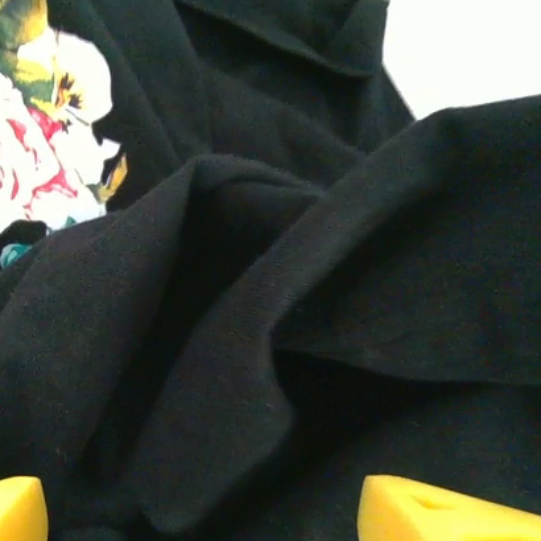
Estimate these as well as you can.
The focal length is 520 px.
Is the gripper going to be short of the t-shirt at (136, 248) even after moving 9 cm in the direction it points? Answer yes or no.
no
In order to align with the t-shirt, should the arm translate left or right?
left
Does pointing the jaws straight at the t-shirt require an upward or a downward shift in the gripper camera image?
up
